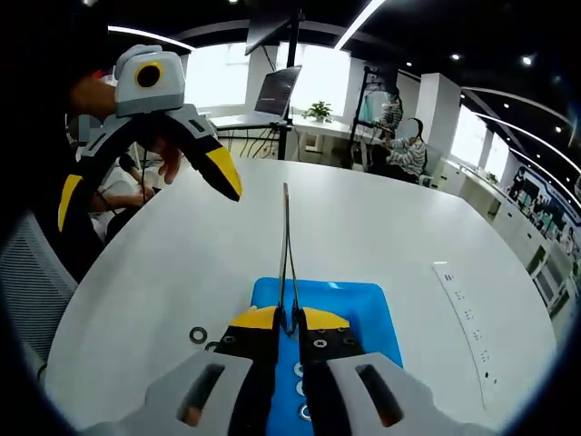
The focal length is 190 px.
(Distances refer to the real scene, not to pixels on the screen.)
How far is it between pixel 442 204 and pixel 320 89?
3866 mm

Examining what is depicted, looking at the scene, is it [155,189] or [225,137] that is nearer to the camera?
[155,189]

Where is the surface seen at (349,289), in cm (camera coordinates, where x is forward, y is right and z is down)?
(17.2, 5.6, 6.5)

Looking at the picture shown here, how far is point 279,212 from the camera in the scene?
35.8 centimetres

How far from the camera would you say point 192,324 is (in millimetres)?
160

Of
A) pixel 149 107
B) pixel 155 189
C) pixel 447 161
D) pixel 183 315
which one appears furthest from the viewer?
pixel 447 161

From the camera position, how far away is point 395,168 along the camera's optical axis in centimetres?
186.2

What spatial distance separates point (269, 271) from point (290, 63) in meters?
0.866

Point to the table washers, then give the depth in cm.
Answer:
(197, 335), 15.2 cm

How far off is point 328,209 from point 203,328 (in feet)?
1.021

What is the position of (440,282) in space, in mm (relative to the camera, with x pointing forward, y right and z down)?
(239, 252, 102)

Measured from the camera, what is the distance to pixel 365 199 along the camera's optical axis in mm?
455

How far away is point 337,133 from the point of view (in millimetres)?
1874

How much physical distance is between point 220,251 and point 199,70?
4698 millimetres

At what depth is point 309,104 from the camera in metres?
3.478

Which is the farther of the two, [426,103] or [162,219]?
[426,103]

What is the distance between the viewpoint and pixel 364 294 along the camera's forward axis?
0.570 ft

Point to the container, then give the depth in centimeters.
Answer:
(363, 310), 17.7 centimeters

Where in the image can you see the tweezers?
(287, 245)

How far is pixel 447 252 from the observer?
1.006 ft
